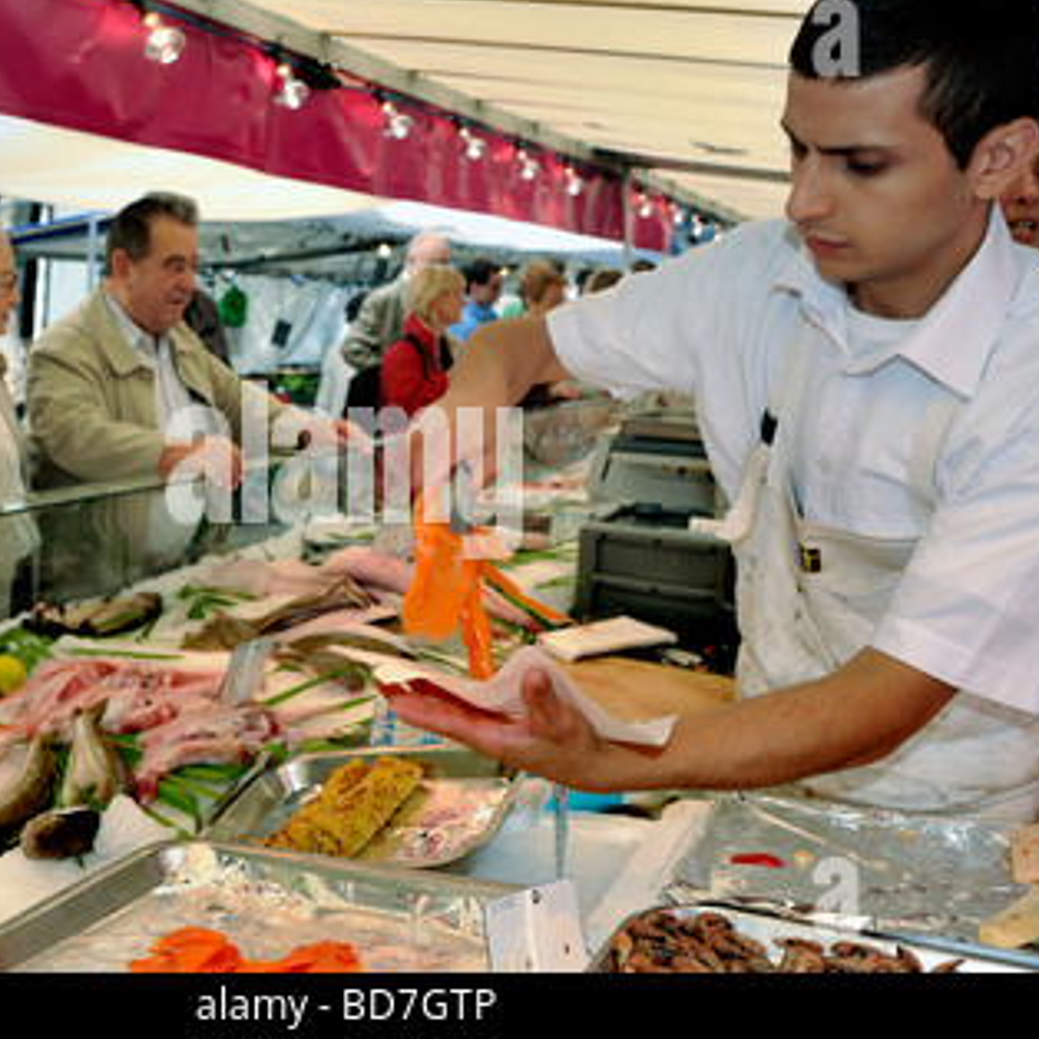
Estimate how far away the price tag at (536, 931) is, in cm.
138.6
